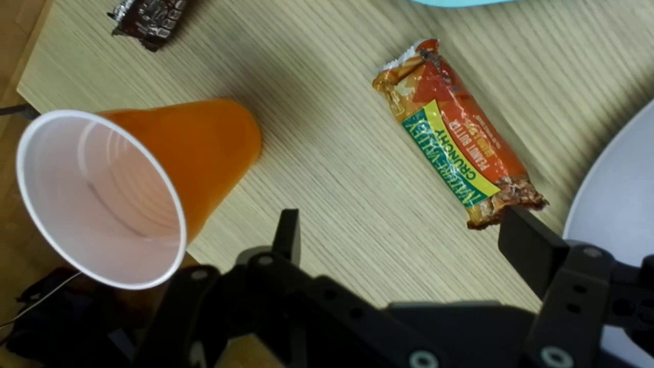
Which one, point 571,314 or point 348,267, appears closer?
point 571,314

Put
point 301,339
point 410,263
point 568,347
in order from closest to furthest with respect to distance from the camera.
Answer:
point 568,347, point 301,339, point 410,263

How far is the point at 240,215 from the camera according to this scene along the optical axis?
30.4 centimetres

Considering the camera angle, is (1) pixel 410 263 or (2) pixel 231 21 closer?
(2) pixel 231 21

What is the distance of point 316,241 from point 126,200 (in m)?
0.136

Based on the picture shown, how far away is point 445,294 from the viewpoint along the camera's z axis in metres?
0.279

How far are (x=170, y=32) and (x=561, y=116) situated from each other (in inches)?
10.00

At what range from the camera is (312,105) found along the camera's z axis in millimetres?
253

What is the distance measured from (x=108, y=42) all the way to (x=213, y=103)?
0.107 metres

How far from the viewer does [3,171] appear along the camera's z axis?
140.7 centimetres

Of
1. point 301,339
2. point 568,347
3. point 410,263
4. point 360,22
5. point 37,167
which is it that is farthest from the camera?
point 410,263

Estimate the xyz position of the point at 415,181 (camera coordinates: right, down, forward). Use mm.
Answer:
(58, -2, 254)

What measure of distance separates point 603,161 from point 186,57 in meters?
0.271

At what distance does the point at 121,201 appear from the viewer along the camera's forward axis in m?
0.215

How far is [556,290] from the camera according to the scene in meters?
0.091

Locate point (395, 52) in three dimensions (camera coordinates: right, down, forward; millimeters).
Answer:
(40, -80, 227)

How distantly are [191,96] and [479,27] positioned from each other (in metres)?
0.197

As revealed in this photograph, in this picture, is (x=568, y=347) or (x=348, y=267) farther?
(x=348, y=267)

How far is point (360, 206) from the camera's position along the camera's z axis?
0.271 meters

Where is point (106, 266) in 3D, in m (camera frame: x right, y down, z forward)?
(-0.114, 0.042, 0.192)

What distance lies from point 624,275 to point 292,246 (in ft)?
0.335

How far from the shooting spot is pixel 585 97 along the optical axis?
0.209 metres

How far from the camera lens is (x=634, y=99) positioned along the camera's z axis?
203mm
